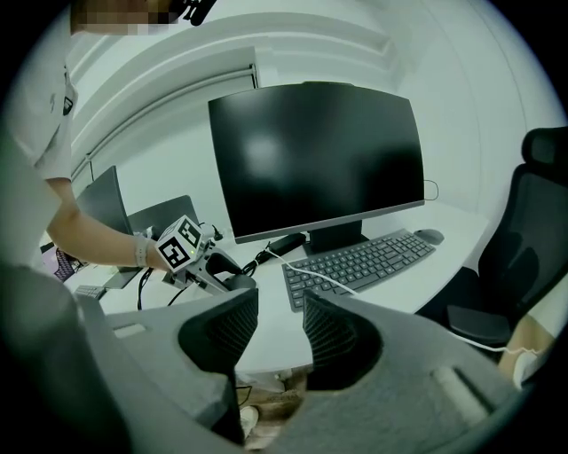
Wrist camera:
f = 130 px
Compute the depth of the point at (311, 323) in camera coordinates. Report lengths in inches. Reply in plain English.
The point at (311, 323) sits about 3.6 inches away.
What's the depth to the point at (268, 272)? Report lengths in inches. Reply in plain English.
The depth is 14.1 inches.
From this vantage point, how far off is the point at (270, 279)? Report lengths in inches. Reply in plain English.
It's 13.0 inches away.
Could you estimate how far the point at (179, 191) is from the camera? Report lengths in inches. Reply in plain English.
Depth: 30.6 inches.
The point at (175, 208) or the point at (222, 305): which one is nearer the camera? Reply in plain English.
The point at (222, 305), by the look of it.
